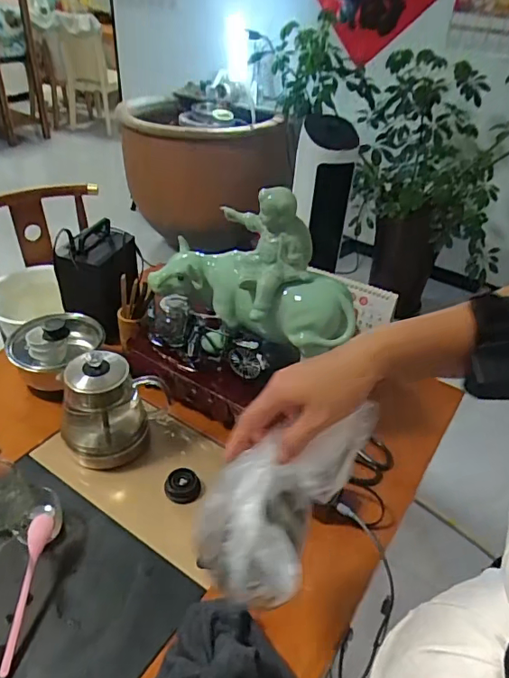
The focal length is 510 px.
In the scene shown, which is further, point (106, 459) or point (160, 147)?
point (160, 147)

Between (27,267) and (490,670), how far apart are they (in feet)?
5.269

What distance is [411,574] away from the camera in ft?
4.824

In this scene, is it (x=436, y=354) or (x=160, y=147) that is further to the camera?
(x=160, y=147)

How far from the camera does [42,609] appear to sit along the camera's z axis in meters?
0.628

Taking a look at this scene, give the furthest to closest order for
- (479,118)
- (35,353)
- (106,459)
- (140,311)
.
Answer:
(479,118)
(140,311)
(35,353)
(106,459)

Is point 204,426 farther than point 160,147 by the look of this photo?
No

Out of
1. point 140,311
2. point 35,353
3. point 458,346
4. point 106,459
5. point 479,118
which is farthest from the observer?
point 479,118

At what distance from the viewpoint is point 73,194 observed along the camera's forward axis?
1.551m

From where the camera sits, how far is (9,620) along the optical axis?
0.617m

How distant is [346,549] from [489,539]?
109.4cm

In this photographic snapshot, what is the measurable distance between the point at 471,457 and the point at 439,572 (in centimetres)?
41.1

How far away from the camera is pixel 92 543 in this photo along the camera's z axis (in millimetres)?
691

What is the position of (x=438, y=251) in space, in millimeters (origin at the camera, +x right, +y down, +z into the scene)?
(891, -427, 2453)

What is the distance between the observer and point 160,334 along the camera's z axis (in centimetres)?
90.3

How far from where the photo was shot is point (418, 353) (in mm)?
422

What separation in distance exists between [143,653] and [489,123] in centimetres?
268.5

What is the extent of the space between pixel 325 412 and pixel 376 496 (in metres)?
0.414

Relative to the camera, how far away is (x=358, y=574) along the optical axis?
2.314 feet

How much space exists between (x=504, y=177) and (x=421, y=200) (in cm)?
47.8

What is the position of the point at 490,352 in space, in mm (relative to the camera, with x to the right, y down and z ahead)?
(193, 11, 413)

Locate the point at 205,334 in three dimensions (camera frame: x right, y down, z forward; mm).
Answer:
(-84, -8, 864)

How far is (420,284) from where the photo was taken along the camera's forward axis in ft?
8.463
